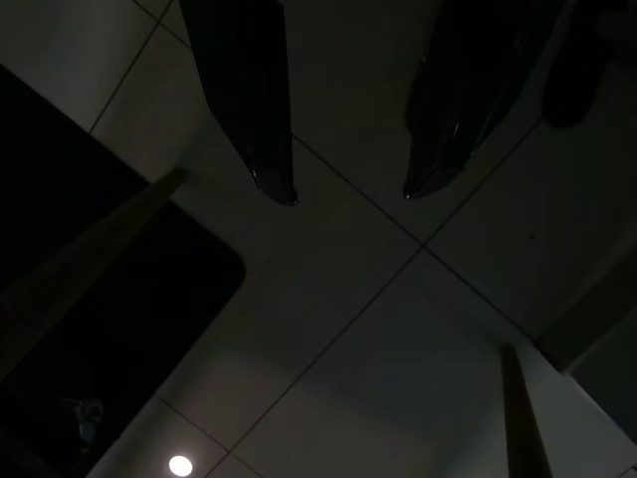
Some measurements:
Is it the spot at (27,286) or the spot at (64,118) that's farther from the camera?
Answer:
spot at (64,118)
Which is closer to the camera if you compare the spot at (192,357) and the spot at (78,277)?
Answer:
spot at (78,277)
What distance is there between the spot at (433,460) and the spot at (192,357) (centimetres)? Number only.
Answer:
55.0
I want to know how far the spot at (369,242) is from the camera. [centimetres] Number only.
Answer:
72.3
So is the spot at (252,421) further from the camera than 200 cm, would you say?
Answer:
no
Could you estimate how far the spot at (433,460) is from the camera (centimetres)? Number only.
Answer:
82.0
